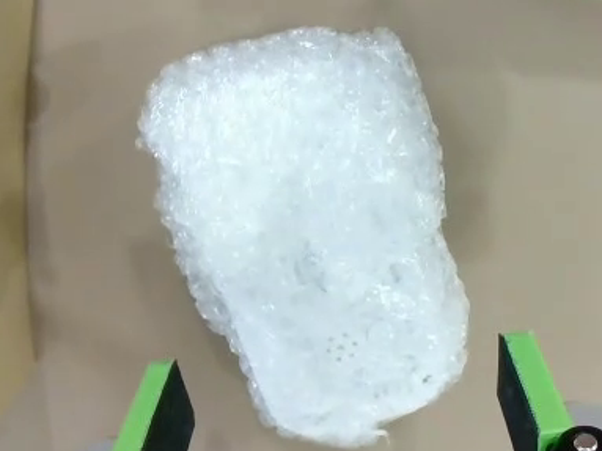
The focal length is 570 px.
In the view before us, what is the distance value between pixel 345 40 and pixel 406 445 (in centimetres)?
20.7

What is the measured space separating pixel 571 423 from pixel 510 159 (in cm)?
16.4

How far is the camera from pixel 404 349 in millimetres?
200

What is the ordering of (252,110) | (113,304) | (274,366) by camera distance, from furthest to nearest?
(113,304)
(274,366)
(252,110)

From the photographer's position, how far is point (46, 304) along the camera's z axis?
25.2cm

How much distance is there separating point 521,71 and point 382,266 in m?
0.12

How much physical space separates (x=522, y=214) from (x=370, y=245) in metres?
0.10

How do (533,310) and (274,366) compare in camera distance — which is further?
(533,310)

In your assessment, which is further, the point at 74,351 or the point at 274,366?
the point at 74,351

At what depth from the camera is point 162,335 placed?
0.846 feet

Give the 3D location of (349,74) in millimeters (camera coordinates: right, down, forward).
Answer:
(14, -45, 166)

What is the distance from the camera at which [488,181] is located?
9.59 inches

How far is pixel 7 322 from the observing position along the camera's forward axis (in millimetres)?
224

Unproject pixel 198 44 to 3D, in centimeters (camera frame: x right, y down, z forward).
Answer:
(-4.3, -7.4, 22.5)

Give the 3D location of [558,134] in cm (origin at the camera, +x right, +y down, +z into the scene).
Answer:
(11.7, -4.1, 23.9)

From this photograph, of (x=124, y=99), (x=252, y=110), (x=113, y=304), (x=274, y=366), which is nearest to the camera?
(x=252, y=110)

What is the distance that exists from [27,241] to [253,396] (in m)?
0.13

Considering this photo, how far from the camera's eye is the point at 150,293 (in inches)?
9.93

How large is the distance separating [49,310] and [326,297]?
144 millimetres

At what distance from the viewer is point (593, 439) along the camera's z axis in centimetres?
9.2

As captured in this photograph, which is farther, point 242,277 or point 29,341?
point 29,341

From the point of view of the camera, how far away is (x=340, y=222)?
0.18 meters

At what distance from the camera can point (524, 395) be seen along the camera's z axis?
111 millimetres
